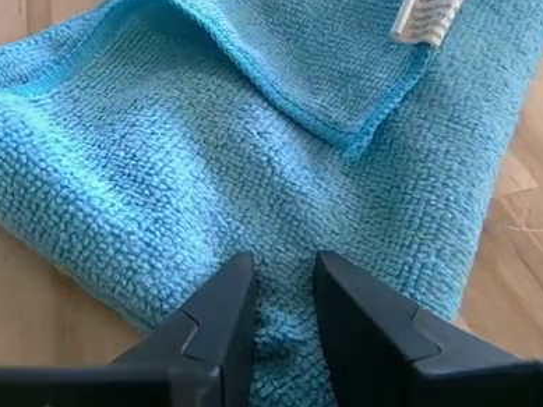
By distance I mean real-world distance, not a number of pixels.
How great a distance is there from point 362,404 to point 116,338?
56mm

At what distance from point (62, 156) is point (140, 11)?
65 millimetres

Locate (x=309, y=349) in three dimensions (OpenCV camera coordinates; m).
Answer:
(0.008, 0.032, 0.100)

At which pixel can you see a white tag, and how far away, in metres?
[427, 4], 0.140 metres

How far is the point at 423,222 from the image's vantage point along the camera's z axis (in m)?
0.112

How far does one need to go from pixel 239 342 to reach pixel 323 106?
0.080 meters

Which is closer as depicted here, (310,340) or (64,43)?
(310,340)

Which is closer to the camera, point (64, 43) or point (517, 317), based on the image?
point (517, 317)

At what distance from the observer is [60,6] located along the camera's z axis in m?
0.174

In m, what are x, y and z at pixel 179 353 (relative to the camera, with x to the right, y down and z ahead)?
(-0.012, 0.020, 0.060)

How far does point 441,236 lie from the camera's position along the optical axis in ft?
0.363

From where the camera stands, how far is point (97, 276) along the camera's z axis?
10.1 centimetres

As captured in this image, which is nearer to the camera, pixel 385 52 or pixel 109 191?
pixel 109 191

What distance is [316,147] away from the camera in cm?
12.9

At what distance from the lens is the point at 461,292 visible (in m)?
0.109

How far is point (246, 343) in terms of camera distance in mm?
83

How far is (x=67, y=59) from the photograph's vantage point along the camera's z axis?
0.463 feet

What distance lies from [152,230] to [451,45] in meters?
0.106
